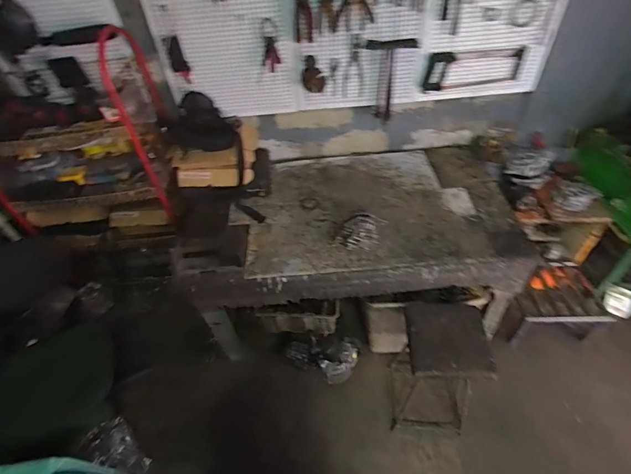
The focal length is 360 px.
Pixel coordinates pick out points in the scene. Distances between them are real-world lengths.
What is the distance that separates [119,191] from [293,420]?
48.60 inches

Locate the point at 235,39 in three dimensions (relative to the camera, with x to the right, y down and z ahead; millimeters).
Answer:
(-301, -743, 1367)

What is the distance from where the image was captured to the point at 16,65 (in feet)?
4.52

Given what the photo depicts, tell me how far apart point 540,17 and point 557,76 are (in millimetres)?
325

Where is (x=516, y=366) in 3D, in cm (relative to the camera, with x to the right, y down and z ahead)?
(87.3, 56.5, 158.0)

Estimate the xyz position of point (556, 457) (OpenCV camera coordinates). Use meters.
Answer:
(0.857, 0.783, 1.291)

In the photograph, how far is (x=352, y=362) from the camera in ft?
5.03

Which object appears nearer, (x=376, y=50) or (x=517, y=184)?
(x=376, y=50)

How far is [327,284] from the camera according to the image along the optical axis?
130.5 cm

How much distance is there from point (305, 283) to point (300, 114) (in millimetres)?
833

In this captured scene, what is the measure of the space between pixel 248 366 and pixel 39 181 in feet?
4.10

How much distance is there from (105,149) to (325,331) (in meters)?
1.24

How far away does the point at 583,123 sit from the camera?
5.695ft

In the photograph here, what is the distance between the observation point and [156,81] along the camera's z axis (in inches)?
61.98

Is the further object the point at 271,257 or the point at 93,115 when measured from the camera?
the point at 93,115

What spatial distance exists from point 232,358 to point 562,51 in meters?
1.97

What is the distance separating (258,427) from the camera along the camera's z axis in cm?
158.8

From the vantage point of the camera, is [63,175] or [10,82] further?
[63,175]

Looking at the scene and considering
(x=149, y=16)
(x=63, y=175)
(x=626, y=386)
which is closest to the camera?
(x=149, y=16)

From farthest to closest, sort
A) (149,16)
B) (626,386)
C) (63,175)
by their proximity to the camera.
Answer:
1. (63,175)
2. (626,386)
3. (149,16)

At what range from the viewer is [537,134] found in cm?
177.8

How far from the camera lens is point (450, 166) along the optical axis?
172.2 cm

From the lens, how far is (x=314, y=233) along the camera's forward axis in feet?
4.77
